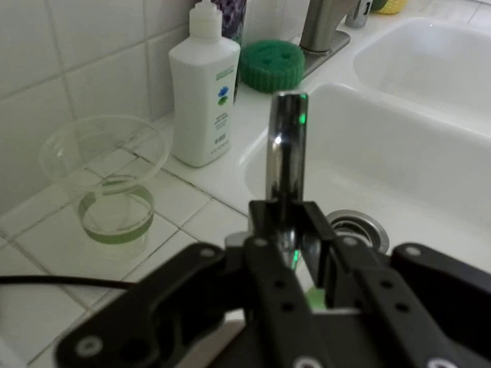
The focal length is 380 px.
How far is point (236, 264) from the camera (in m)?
0.124
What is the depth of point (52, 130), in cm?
37.4
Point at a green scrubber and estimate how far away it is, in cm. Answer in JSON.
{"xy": [270, 67], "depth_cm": 56.5}
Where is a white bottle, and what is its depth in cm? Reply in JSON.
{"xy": [205, 55], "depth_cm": 35.8}
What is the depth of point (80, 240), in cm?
35.9
